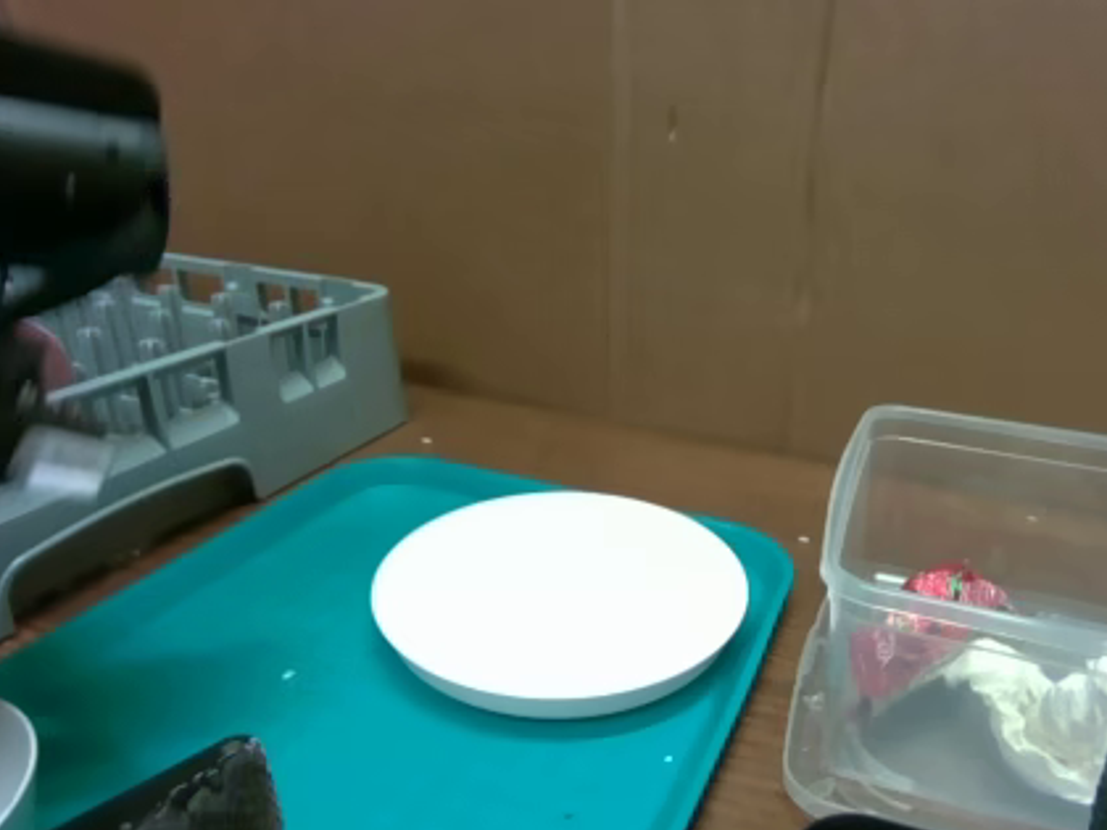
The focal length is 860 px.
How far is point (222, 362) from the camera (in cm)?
50.6
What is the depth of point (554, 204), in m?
0.635
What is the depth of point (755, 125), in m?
0.563
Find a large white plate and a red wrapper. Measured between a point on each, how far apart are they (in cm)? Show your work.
Large white plate: at (557, 596), depth: about 44.4 cm
Red wrapper: at (908, 646), depth: about 30.2 cm
Offset across the image: about 14.4 cm
Depth offset = 44.4 - 30.2 = 14.2 cm
Straight-line distance = sqrt(offset across the image^2 + depth offset^2) = sqrt(14.4^2 + 14.2^2) = 20.2 cm
